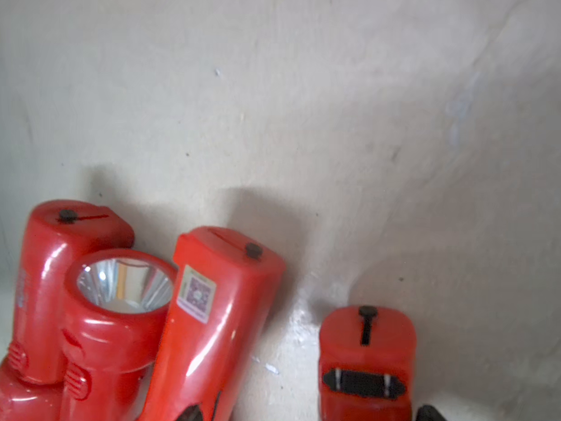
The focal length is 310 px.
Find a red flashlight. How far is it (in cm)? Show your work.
Location: (367, 334)
Opposite edges: (319, 416), (411, 418)
Apparent span = √((411 − 319)² + (418 − 416)²) = 92 px
True span ≈ 2.7 cm
Depth = focal length × true span / apparent span = 310 × 2.7 / 92 = 9.1 cm
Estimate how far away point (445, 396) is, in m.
0.11
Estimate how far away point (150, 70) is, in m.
0.13
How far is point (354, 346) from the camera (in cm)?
9.2
